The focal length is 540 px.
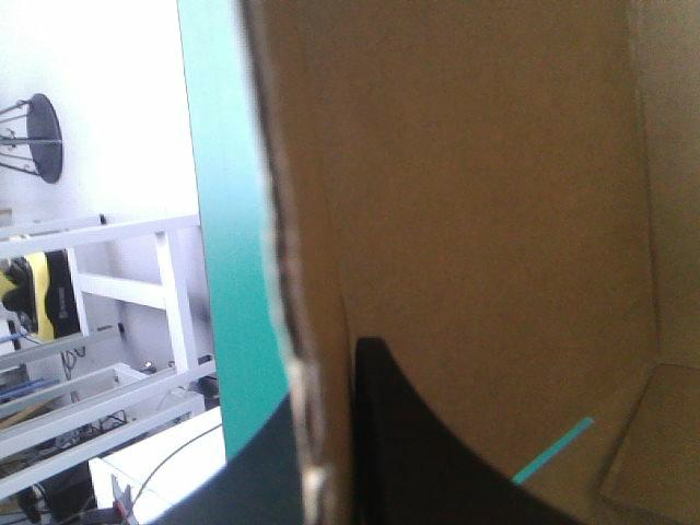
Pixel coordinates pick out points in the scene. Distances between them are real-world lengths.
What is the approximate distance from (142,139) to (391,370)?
2.221m

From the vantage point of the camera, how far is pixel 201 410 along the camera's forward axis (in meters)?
1.908

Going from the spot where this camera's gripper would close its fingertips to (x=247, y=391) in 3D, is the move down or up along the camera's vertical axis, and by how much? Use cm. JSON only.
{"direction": "down", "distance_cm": 11.5}

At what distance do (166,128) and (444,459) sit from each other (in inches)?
81.75

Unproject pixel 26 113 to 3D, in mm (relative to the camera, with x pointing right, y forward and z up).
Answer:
(-1744, 2992, 671)

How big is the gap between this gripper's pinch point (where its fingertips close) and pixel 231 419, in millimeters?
459

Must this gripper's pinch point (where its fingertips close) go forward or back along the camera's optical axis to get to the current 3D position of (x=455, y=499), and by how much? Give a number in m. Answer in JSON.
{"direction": "back", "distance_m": 0.058}

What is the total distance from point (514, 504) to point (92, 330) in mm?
2953

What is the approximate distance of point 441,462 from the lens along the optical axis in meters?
0.071

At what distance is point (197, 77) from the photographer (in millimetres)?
483

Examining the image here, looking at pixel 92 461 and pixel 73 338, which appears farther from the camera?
pixel 73 338

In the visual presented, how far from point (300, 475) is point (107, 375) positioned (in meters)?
2.638

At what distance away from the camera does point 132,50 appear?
2.077 metres

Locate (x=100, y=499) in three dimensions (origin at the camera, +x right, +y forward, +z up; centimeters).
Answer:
(-64.7, 144.1, -69.6)

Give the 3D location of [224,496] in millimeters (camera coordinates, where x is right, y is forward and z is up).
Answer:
(-14, 64, -30)

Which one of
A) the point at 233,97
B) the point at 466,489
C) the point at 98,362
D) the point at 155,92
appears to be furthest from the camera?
the point at 98,362

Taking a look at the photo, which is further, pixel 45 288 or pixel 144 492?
pixel 45 288

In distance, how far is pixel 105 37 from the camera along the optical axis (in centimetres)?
221.8

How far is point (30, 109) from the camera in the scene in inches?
115.28

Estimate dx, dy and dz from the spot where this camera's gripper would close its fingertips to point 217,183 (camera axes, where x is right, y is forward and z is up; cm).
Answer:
(-11.8, 37.0, 7.9)

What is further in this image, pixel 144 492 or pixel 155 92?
pixel 155 92

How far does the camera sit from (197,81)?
484 mm

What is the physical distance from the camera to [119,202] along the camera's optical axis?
2.364 m

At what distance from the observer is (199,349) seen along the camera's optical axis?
201.3 centimetres

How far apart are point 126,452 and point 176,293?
53.9cm

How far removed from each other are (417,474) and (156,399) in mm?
2047

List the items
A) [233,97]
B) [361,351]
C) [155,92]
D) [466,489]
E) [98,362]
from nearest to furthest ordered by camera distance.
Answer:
1. [466,489]
2. [361,351]
3. [233,97]
4. [155,92]
5. [98,362]
